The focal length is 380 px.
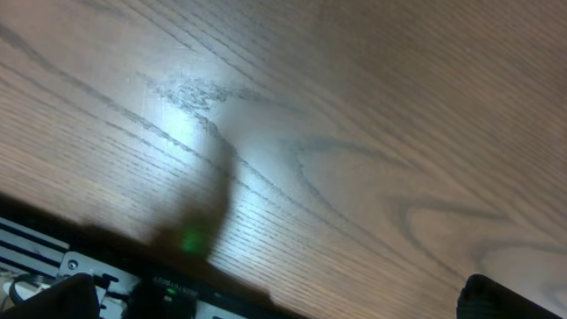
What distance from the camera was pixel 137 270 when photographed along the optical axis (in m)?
0.35

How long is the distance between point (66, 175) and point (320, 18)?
25.0cm

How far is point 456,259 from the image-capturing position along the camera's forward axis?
372 millimetres

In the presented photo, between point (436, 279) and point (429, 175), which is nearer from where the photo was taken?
point (429, 175)

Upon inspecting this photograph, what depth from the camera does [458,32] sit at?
0.28m

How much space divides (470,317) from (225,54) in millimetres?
240

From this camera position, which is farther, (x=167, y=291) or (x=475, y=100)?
(x=167, y=291)

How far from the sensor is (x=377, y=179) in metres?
0.33

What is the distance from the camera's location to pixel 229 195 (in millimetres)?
336

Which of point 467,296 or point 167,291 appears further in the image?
point 167,291

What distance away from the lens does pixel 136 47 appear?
278 millimetres

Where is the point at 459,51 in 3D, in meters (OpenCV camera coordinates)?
(0.131, -0.080, 0.283)

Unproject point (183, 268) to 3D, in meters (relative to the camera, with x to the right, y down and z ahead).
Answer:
(-0.100, 0.109, 0.374)

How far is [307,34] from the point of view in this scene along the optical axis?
0.28m

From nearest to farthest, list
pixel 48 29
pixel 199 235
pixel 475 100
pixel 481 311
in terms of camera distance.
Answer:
1. pixel 481 311
2. pixel 48 29
3. pixel 475 100
4. pixel 199 235

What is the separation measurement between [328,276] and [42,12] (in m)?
0.33

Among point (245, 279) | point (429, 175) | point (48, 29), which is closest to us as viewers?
point (48, 29)

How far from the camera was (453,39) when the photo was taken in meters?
0.28

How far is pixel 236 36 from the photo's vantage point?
0.28 m

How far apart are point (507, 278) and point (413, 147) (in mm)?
188

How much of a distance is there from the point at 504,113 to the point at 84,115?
33.8cm

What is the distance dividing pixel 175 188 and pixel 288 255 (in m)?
0.13

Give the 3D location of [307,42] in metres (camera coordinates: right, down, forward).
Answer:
(0.018, -0.086, 0.278)
